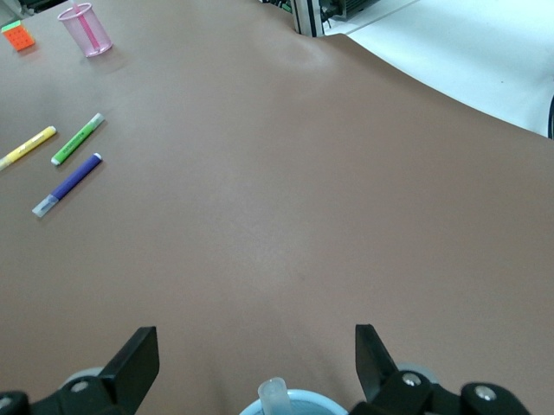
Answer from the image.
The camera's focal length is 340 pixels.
I need to move sideways to line up with the blue cup seen at [320, 402], and the move is 34 mm right.
Along the tool axis, the blue cup seen at [320, 402] sits beyond the tool tip by 15 mm.
Viewed through the wrist-mounted camera, the blue cup seen at [320, 402] is displaced vertically from the gripper's boresight by 50 mm down.
